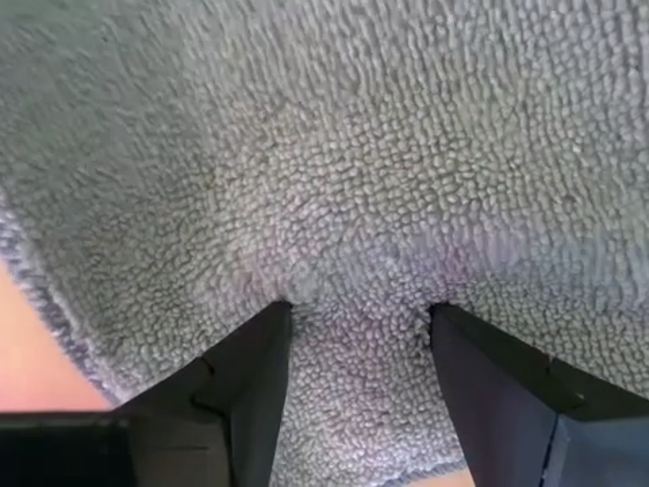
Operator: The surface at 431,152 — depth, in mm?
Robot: 94
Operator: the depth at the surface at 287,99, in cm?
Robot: 9.5
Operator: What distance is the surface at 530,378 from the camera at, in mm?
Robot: 67
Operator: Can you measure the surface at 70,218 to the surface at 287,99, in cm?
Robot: 6.2
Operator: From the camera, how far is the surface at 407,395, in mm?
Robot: 111
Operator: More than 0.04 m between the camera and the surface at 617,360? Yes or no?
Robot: Yes
